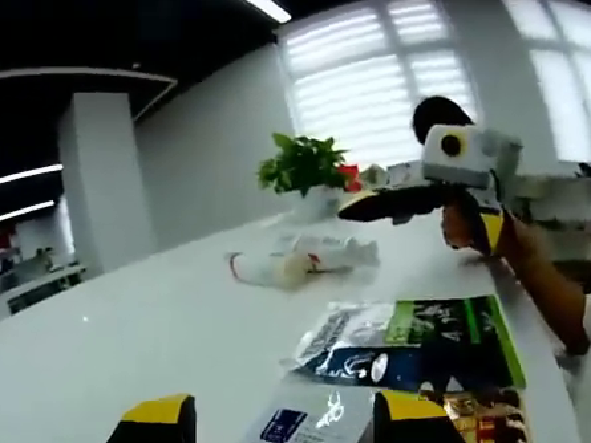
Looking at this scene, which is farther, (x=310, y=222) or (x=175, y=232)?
(x=175, y=232)

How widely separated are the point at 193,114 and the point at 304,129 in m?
1.465

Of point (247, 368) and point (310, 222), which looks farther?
point (310, 222)

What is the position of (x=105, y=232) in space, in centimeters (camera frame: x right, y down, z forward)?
(-192.4, 4.0, 240.3)

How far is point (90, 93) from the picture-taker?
2.326 metres

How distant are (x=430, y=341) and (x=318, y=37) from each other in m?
2.997

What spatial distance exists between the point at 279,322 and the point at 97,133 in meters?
3.205

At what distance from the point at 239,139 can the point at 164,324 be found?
282.4 cm

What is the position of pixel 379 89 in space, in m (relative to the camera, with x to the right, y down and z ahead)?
(0.759, -1.227, 2.295)

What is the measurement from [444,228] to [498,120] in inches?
93.65

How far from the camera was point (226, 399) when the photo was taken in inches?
5.88

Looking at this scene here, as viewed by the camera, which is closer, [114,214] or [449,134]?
[449,134]

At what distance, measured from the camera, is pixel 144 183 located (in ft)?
11.905

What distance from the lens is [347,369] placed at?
160 millimetres

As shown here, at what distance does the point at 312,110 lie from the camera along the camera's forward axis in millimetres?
2590

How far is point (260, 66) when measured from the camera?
269.0 centimetres

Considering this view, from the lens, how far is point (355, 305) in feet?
0.841

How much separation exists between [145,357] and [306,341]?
15.7 cm

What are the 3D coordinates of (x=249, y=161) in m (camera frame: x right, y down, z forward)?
(-0.477, -0.643, 2.888)

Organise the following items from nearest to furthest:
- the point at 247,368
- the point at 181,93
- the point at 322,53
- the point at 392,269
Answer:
the point at 247,368
the point at 392,269
the point at 322,53
the point at 181,93

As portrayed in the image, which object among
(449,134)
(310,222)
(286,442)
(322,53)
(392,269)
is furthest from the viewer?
(322,53)

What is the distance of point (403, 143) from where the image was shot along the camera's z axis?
7.515 feet

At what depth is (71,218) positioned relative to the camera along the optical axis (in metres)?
2.521
